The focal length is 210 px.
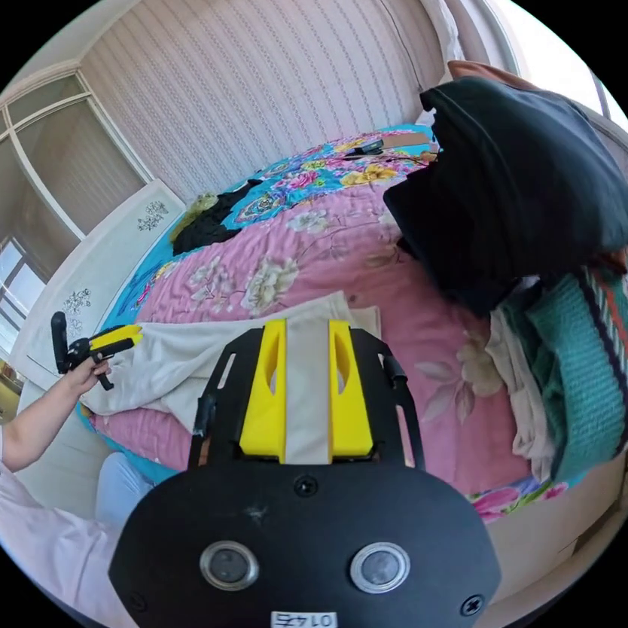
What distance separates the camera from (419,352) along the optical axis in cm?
29.1

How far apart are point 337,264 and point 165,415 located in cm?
53.7

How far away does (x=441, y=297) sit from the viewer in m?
0.331

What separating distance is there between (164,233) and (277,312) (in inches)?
69.85

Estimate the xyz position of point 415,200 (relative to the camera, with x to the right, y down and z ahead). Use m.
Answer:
(0.163, -0.180, 0.293)

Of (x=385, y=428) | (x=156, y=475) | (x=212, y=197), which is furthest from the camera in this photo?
(x=212, y=197)

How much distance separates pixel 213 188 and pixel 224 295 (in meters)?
1.731

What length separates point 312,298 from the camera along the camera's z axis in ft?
1.433

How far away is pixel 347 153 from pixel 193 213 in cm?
105.5

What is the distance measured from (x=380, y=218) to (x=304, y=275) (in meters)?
0.257

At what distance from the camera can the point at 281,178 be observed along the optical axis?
3.687 feet

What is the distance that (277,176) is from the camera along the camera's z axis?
1.192m

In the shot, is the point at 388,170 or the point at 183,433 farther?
the point at 388,170

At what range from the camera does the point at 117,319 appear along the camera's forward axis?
3.104 feet

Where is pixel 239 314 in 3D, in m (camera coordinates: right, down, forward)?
(-0.184, 0.000, 0.505)

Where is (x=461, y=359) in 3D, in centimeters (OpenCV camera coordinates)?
(21.3, 6.3, 26.2)

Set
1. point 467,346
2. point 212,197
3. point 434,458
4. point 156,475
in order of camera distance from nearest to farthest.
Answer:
point 434,458
point 467,346
point 156,475
point 212,197

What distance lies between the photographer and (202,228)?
40.31 inches

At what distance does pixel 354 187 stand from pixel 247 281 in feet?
1.715

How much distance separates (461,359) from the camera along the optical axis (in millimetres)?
262

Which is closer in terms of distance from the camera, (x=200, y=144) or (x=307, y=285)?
(x=307, y=285)

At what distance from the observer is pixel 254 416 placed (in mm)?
66
